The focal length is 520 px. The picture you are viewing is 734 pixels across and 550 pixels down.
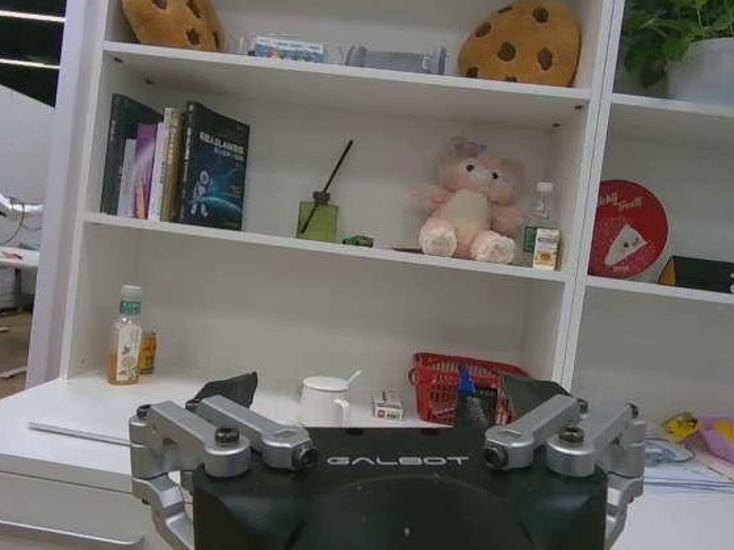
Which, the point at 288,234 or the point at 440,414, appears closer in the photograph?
the point at 440,414

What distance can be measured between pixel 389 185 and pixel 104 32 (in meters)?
0.662

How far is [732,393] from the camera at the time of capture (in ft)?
3.929

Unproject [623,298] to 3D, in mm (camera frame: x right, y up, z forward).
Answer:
(591, -54, 1194)

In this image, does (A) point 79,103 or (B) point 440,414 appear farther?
(A) point 79,103

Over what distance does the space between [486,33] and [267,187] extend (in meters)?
0.601

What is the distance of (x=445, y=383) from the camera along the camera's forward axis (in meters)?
1.050

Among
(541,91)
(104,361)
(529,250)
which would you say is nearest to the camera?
(541,91)

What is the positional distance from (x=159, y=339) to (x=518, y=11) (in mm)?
1115

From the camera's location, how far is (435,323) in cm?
122.4

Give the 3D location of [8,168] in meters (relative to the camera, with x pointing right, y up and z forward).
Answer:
(-3.495, 1.038, 4.869)

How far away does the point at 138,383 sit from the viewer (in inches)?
41.45

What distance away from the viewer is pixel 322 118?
1.209 m

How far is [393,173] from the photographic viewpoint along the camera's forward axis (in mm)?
1211

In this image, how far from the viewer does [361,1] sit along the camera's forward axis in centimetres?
119.2

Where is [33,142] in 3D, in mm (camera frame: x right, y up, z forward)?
(-3463, 1379, 5189)

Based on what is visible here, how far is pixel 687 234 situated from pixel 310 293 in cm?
88.1

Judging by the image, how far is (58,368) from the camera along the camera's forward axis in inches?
49.85

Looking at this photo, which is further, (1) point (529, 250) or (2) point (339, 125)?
(2) point (339, 125)

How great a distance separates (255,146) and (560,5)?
2.406ft

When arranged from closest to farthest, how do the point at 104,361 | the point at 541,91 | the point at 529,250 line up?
the point at 541,91 < the point at 529,250 < the point at 104,361

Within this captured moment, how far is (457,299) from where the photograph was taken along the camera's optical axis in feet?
3.999

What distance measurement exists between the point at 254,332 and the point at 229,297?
106 mm
